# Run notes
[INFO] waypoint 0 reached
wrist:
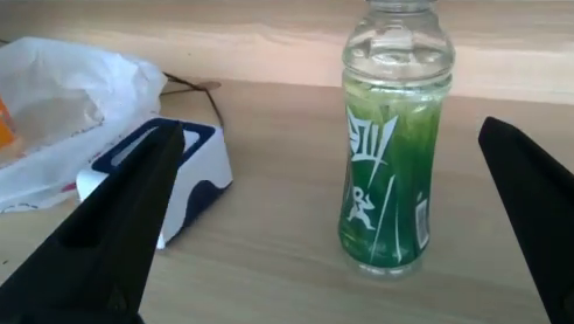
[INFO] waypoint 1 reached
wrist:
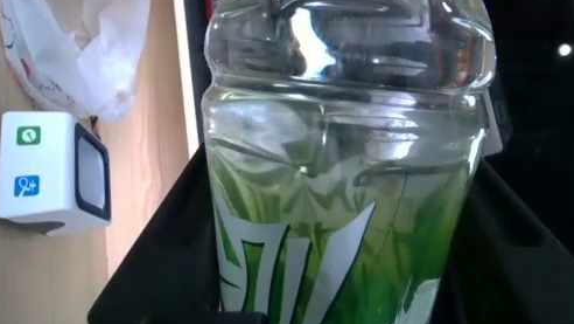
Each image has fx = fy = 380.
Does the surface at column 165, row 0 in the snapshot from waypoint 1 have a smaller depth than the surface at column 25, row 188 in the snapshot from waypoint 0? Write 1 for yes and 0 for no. 0
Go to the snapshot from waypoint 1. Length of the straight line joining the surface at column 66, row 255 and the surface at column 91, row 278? 9.2 cm.
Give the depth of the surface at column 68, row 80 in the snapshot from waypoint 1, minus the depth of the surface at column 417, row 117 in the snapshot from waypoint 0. 19.2 cm.
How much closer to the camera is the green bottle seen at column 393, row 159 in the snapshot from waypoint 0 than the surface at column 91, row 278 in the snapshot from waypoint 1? 29.3 cm.
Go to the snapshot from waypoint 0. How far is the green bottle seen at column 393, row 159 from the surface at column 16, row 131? 52.8 cm.
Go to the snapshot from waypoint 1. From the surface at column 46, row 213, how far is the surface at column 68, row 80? 18.7 cm.
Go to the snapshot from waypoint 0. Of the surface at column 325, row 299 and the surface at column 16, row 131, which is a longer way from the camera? The surface at column 16, row 131.
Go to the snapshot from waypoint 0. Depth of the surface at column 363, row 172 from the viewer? 25.0 cm.
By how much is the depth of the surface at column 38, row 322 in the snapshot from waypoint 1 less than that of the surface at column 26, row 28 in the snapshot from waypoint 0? 48.7 cm.
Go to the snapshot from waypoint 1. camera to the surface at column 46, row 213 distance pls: 28.6 cm.
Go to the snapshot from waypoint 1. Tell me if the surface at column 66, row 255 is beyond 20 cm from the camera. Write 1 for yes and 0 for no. 1
